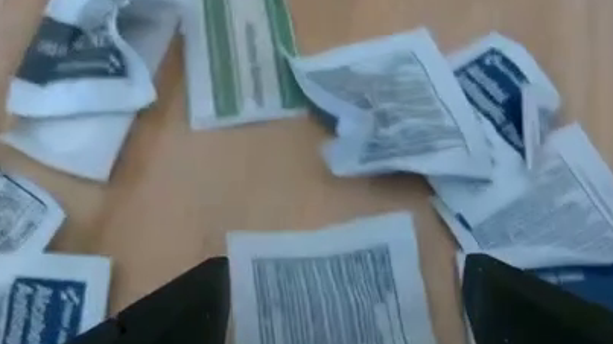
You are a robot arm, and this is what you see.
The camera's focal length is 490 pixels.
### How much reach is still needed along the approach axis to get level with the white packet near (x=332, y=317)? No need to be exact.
0.01 m

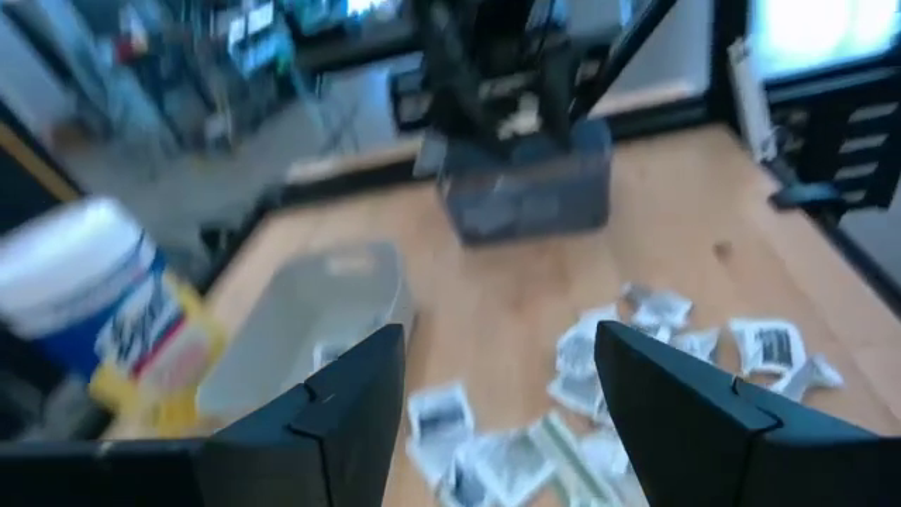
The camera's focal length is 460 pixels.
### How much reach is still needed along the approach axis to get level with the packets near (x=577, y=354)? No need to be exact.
0.23 m

